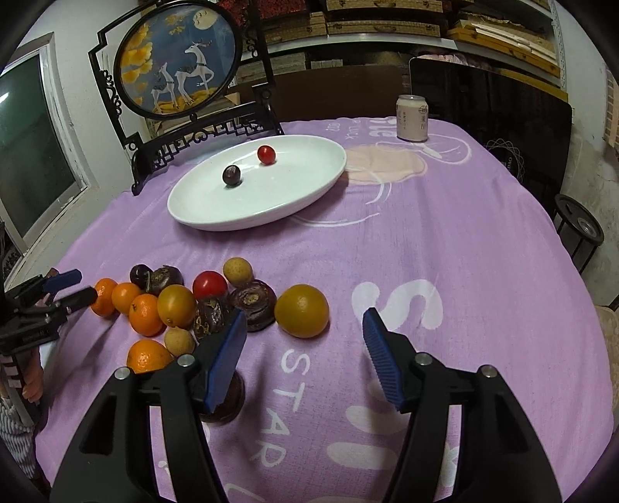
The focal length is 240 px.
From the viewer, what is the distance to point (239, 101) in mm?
1040

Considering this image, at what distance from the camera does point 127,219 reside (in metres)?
0.36

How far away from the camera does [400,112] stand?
36.9 centimetres

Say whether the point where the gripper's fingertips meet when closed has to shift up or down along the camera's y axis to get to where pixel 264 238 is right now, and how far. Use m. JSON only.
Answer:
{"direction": "up", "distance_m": 0.051}

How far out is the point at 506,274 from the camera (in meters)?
0.16

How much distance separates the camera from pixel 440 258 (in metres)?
0.19

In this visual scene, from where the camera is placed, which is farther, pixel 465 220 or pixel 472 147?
pixel 472 147

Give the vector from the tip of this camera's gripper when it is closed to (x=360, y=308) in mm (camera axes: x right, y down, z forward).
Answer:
(39, 5, 41)

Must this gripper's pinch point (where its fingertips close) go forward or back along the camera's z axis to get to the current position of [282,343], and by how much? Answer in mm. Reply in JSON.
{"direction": "forward", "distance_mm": 31}

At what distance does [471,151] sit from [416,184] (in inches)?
7.69

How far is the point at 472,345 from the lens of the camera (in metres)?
0.13

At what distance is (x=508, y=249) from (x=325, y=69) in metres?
1.11

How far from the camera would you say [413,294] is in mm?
168

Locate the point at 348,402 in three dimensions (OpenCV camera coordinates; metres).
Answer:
(0.025, 0.091, 0.122)

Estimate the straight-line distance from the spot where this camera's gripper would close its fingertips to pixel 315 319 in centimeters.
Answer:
1.6

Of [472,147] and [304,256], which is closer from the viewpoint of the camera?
[304,256]

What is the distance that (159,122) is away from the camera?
1144mm

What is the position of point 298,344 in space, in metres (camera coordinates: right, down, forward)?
(-0.005, 0.064, 0.158)

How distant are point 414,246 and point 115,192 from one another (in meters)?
1.53

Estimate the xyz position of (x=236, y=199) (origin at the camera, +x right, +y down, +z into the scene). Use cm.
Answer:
(-9.4, -7.1, 30.7)

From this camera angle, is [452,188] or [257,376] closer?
[257,376]

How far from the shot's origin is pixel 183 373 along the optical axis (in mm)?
65

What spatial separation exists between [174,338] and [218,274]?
0.07 meters

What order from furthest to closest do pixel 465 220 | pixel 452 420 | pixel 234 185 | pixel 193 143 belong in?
pixel 193 143 → pixel 234 185 → pixel 465 220 → pixel 452 420

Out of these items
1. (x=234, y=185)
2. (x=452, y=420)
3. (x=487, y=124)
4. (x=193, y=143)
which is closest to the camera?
(x=452, y=420)

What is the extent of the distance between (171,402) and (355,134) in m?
0.52

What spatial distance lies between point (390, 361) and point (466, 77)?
2.90 meters
